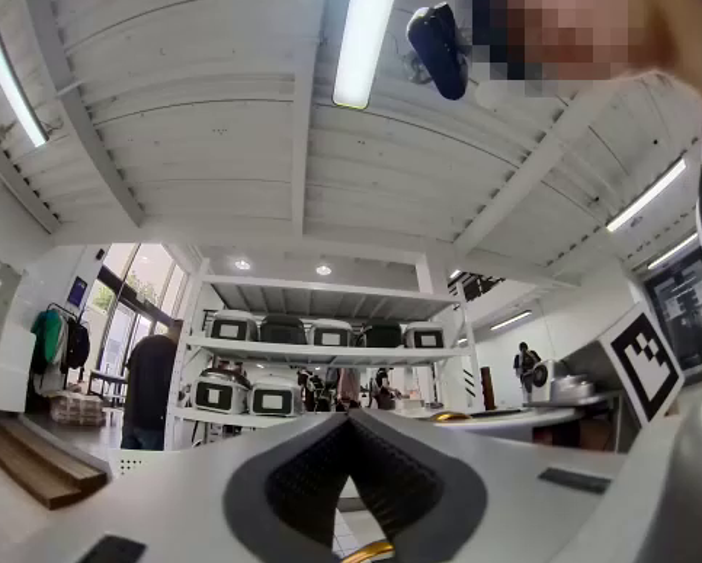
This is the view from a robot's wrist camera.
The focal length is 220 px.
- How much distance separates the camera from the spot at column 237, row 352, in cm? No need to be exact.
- 133cm
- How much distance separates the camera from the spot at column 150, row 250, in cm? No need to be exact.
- 379cm
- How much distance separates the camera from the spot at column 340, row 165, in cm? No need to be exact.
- 171cm
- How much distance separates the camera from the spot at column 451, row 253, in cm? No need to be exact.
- 252cm
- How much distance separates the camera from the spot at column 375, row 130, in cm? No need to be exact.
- 145cm
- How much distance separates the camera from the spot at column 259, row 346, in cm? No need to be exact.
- 112cm
